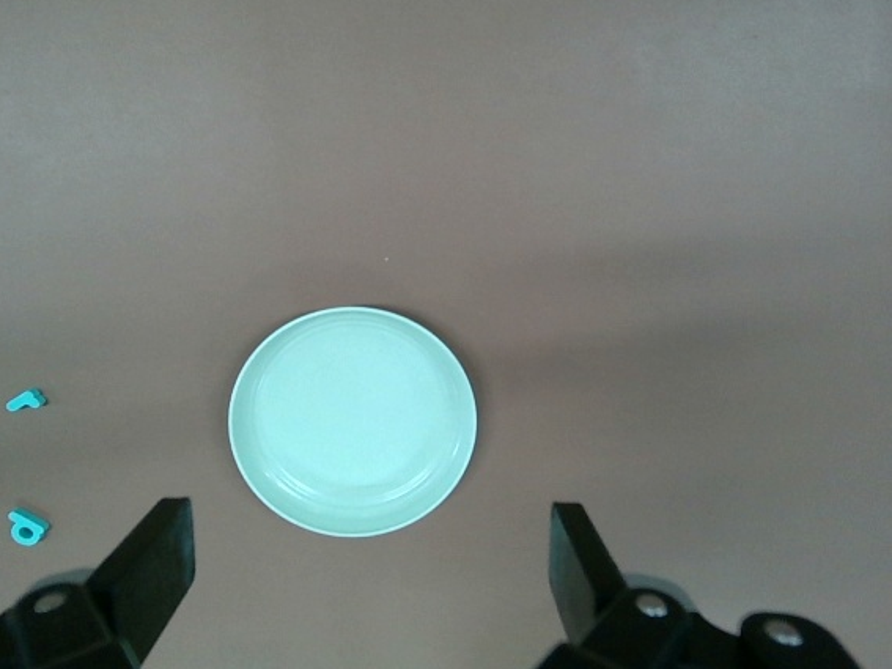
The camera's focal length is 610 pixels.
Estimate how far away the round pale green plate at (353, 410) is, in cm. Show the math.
True size ≈ 19.7 cm
Opposite edges: (230, 421), (475, 421)
Apparent size = 475 - 230 = 245 px
Distance from the camera = focal length * true size / apparent size = 610 * 19.7 / 245 = 49.0 cm
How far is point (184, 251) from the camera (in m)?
0.478
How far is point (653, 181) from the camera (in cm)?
47.9
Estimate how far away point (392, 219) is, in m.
0.479
